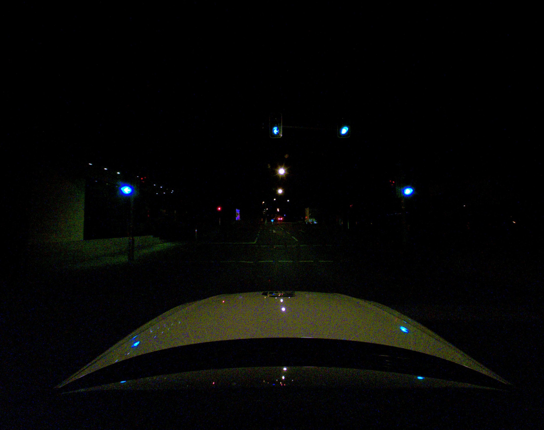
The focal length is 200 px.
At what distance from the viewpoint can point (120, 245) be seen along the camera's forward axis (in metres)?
8.69

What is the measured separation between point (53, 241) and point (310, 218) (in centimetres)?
2797

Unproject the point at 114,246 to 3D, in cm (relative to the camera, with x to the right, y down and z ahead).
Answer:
(-663, 132, 835)

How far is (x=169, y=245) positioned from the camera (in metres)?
10.8

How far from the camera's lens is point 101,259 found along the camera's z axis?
24.0ft

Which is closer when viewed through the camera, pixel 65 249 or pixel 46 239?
pixel 46 239

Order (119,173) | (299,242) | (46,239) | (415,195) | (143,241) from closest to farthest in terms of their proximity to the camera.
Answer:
(46,239) < (119,173) < (143,241) < (299,242) < (415,195)

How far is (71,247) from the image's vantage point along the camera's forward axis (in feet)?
21.8

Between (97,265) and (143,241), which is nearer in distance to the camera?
(97,265)

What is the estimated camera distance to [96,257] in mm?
7471

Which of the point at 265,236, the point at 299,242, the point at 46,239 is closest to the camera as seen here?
the point at 46,239

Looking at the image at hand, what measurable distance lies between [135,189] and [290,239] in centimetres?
943

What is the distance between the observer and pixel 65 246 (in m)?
6.44

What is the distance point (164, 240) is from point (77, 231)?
16.7 ft

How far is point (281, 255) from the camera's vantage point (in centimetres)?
810

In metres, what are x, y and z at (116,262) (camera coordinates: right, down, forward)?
(-5.33, 1.61, 6.80)

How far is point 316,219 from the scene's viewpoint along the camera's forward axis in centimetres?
3123

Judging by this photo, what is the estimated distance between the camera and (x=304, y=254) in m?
8.30

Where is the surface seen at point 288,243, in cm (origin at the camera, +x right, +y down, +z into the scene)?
(74, 173, 1210)

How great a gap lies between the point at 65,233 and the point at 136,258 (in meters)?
2.12

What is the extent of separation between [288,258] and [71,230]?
727 centimetres

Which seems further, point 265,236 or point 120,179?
point 265,236

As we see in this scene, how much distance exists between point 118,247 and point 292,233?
532 inches
